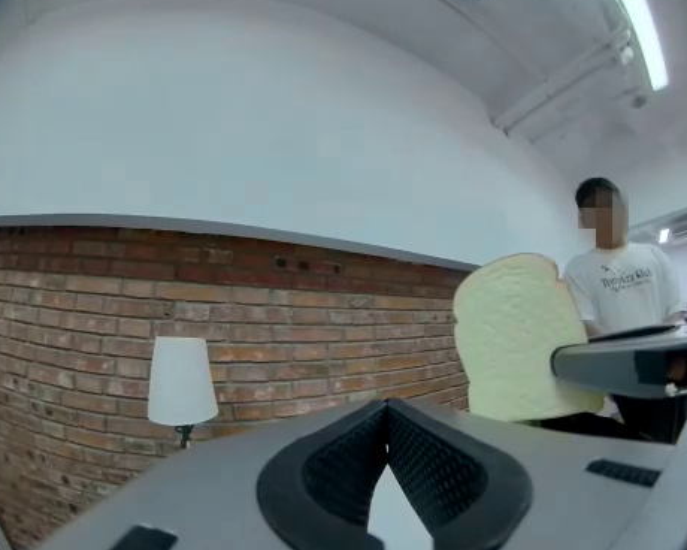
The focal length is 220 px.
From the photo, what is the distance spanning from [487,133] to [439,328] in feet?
4.870

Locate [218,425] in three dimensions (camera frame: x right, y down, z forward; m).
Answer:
(-0.378, 0.417, 0.548)

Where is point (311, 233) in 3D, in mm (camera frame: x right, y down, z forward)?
(-92, -117, 649)

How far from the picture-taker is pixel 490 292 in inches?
6.29

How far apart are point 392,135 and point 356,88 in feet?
0.951

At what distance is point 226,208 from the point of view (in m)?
0.582

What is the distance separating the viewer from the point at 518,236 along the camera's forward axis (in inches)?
43.22

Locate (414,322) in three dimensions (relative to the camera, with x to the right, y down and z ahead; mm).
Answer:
(280, 187, 851)

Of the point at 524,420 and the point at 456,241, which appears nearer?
the point at 524,420

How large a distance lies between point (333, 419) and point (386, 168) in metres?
0.882

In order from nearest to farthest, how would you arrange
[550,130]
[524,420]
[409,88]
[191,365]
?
[524,420] → [191,365] → [409,88] → [550,130]

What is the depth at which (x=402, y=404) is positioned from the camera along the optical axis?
9.1 centimetres

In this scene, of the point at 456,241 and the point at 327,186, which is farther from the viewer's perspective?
the point at 456,241

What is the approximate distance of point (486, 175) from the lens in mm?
1116

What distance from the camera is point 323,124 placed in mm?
761

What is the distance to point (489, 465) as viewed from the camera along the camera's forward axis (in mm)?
43

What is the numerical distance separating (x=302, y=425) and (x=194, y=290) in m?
0.694

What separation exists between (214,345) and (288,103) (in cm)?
83.7

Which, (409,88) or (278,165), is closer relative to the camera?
(278,165)

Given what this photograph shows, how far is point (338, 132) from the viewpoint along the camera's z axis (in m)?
0.776

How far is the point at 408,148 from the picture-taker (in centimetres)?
89.7

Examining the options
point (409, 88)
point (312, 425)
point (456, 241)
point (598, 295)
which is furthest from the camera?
point (409, 88)

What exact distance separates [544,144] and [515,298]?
306.8 cm
